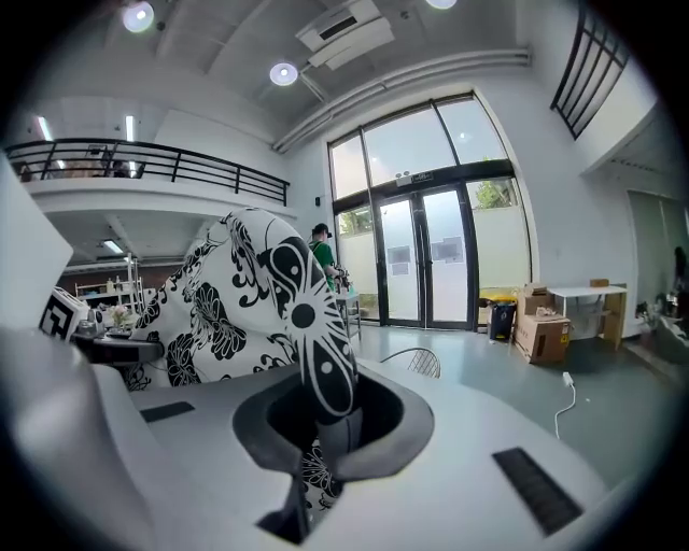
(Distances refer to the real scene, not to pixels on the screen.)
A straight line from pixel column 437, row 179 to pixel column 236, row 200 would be 11 feet long.
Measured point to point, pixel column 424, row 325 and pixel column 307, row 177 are 11 feet apart.
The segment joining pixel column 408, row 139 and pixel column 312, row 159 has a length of 6 feet.
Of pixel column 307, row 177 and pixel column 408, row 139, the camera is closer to pixel column 408, row 139.
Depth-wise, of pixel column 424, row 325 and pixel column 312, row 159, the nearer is pixel column 424, row 325.
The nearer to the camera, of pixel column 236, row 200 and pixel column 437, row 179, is pixel column 437, row 179.
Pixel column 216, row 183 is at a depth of 7 feet.
